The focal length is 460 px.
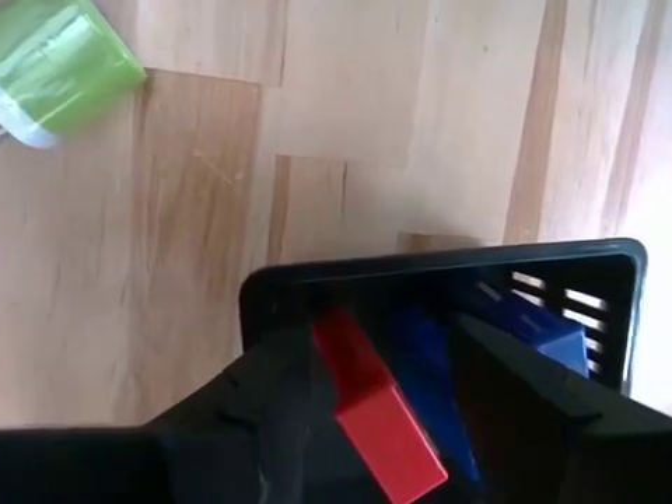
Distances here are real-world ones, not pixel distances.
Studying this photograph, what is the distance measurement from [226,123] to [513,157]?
0.10 meters

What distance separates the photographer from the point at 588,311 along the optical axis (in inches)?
5.43

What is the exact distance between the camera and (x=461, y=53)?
0.16 meters

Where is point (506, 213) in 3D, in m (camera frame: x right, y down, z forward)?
(0.066, -0.015, 0.175)

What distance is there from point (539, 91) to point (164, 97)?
0.433 feet

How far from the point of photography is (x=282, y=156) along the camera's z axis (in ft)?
0.50

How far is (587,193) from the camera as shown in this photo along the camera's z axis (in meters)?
0.18

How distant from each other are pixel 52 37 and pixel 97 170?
43 mm

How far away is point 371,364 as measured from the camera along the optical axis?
11.2 centimetres

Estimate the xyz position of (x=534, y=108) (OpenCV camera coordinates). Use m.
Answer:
(0.074, -0.054, 0.168)

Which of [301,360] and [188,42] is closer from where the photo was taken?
[301,360]

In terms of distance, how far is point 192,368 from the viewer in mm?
160

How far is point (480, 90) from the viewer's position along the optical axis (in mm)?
162

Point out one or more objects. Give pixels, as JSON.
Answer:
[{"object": "black mesh basket", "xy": [588, 259]}]

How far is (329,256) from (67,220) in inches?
3.32

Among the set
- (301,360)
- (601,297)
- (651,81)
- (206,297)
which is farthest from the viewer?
(651,81)

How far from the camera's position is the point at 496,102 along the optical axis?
0.538ft

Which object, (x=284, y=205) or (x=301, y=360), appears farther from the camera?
(x=284, y=205)
